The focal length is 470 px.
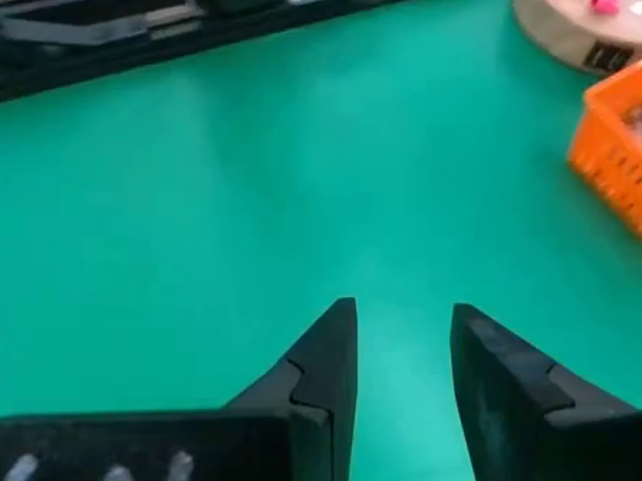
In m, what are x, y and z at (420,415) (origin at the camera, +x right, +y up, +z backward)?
(0.049, -0.087, -0.226)

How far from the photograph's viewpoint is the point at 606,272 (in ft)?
0.865

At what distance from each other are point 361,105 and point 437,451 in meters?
0.218

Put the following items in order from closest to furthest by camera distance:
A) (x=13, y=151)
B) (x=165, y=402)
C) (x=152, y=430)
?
(x=152, y=430) < (x=165, y=402) < (x=13, y=151)

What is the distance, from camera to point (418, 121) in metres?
0.311

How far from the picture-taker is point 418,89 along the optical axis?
323 millimetres

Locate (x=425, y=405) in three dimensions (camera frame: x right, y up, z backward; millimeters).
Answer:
(53, -83, -228)

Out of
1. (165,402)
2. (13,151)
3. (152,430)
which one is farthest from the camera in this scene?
(13,151)

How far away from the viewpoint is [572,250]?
27.0cm

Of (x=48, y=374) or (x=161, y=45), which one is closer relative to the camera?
(x=48, y=374)

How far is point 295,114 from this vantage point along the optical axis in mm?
310

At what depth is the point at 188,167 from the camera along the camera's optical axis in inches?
11.42

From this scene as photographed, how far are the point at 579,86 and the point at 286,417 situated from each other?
37.3 centimetres

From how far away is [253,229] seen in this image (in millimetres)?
272

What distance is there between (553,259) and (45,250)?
28.8 cm

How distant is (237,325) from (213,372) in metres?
0.026

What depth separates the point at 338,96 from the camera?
0.318 m

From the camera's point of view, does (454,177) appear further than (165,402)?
Yes

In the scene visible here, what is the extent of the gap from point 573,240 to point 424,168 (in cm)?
10.2

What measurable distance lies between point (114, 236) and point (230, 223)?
64mm

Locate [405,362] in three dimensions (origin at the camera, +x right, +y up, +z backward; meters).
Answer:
(0.044, -0.063, -0.238)

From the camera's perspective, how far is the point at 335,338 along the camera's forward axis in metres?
0.082
